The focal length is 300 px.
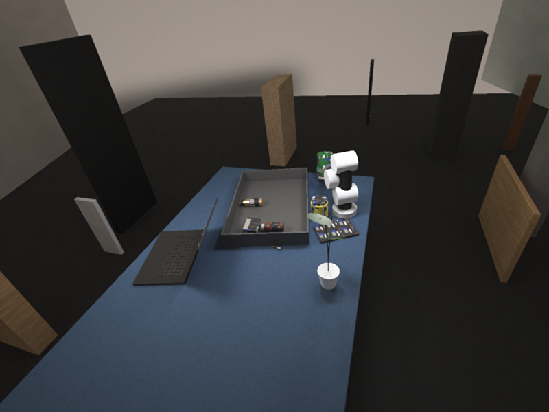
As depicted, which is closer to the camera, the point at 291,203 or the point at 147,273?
the point at 147,273

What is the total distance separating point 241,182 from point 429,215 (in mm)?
1657

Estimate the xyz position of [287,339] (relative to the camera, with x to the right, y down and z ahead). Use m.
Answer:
(0.045, 0.447, 1.007)

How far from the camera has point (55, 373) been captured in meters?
0.99

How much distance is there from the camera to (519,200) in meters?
1.76

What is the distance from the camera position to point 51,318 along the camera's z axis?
203.5cm

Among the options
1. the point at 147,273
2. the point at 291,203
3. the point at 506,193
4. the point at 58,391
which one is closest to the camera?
the point at 58,391

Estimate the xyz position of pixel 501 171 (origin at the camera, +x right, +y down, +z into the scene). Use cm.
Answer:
(156.4, -23.9, 207.3)

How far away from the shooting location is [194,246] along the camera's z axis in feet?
4.68

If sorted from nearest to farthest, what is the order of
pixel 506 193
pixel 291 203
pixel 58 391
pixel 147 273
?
pixel 58 391
pixel 147 273
pixel 291 203
pixel 506 193

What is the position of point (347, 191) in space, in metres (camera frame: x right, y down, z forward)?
(0.349, -0.070, 1.436)

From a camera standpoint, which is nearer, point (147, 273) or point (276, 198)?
point (147, 273)

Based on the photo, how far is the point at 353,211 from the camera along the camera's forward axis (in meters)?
1.48

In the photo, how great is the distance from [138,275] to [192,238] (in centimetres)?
28.8

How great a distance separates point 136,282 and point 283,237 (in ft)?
2.15

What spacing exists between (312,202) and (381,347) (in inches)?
35.53

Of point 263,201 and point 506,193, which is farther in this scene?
point 506,193

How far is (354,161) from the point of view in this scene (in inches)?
54.03

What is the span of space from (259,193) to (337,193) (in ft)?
1.68

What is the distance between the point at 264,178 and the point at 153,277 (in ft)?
2.90

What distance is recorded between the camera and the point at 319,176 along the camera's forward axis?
1765 millimetres

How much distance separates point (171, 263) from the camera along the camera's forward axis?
4.414ft

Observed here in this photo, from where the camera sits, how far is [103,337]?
108.7 centimetres
